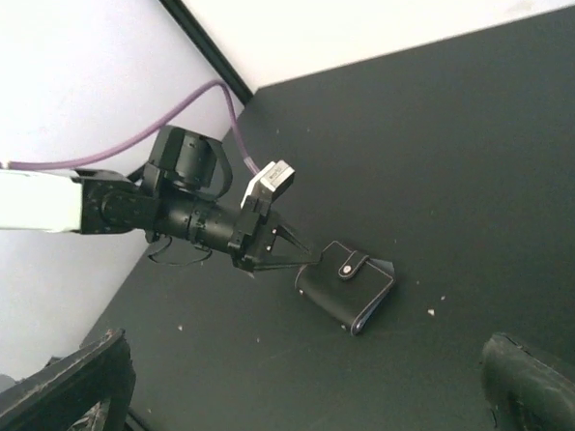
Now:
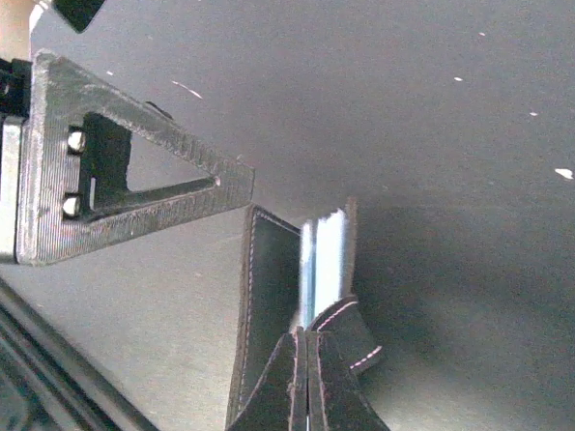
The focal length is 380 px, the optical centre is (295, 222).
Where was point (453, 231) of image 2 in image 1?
[380, 346]
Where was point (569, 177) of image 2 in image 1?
[433, 314]
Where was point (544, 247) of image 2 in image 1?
[422, 352]
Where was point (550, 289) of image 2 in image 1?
[424, 374]
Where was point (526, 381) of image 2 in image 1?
[413, 425]
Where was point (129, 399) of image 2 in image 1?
out of view
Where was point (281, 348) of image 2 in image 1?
on the gripper
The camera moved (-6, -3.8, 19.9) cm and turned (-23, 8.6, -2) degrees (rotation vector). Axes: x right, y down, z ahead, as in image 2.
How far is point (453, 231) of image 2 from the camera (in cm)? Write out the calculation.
Match in image 1: (380, 346)
Lens distortion: small
Corrected for the turn = (380, 346) rotated by (23, -8.6, 2) degrees = (317, 190)
Disparity in x = 317 - 453 = -136 px
Pixels from centre = 317 - 295 = 22 px
Depth = (focal length * move right - pixels from centre * move ahead) / disparity = (380 * (-6) - 22 * 19.9) / (-136) = (-2280 - 437.8) / (-136) = -2717.8 / (-136) = 20.0 cm
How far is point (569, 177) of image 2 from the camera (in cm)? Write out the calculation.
Match in image 1: (433, 314)
Lens distortion: small
Corrected for the turn = (433, 314) rotated by (23, -8.6, 2) degrees = (369, 162)
Disparity in x = 369 - 569 = -200 px
Pixels from centre = 369 - 295 = 74 px
Depth = (focal length * move right - pixels from centre * move ahead) / disparity = (380 * (-6) - 74 * 19.9) / (-200) = (-2280 - 1472.6) / (-200) = -3752.6 / (-200) = 18.8 cm
